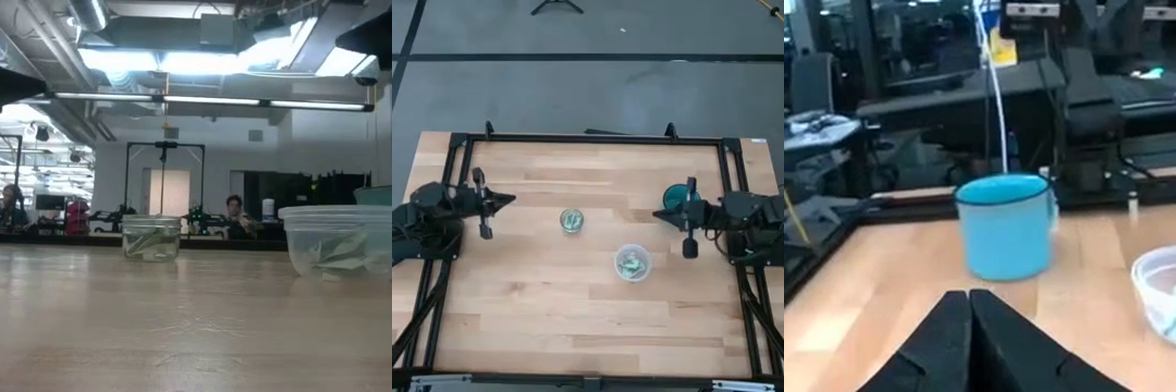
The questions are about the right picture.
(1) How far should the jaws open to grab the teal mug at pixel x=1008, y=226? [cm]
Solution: 10.3
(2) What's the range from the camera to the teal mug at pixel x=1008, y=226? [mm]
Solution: 537
